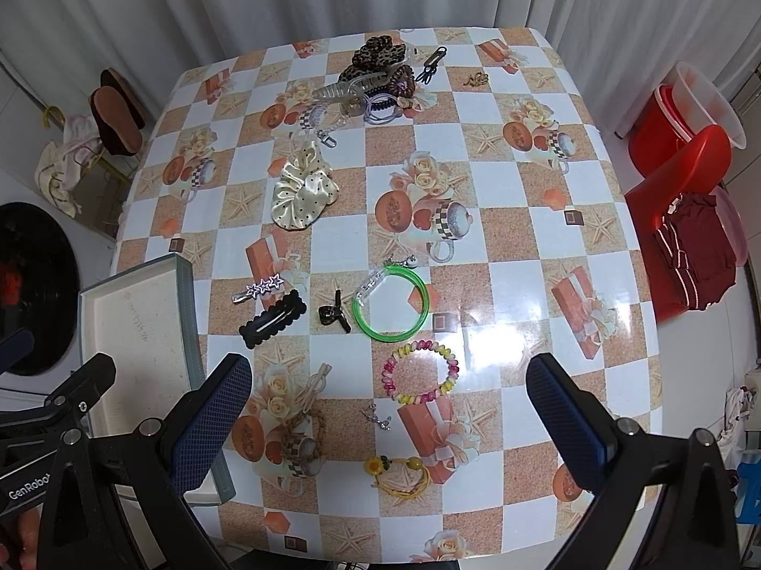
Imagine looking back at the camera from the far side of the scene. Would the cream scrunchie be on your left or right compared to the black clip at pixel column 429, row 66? right
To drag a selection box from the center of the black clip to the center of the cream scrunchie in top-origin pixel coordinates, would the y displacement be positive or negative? positive
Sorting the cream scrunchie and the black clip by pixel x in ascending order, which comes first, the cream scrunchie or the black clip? the cream scrunchie
